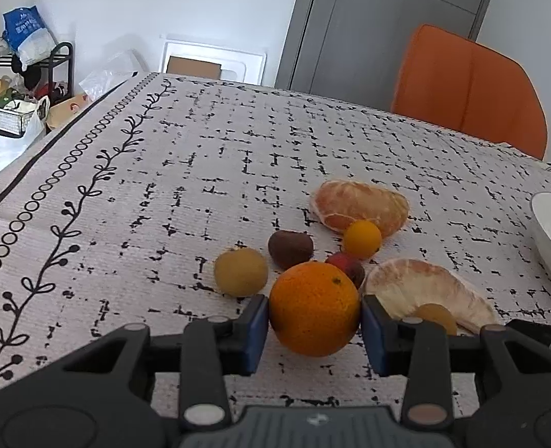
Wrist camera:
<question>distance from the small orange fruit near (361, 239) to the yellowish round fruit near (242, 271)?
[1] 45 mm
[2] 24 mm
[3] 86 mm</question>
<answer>[3]</answer>
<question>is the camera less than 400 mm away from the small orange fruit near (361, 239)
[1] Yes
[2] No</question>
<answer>[1]</answer>
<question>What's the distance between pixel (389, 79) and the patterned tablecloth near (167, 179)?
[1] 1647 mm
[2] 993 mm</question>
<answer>[1]</answer>
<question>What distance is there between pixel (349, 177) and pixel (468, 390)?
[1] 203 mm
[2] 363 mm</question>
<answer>[1]</answer>
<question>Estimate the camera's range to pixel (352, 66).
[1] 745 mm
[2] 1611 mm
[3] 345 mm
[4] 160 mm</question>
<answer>[2]</answer>
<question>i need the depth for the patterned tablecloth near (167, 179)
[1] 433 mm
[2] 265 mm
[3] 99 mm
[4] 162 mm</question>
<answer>[2]</answer>
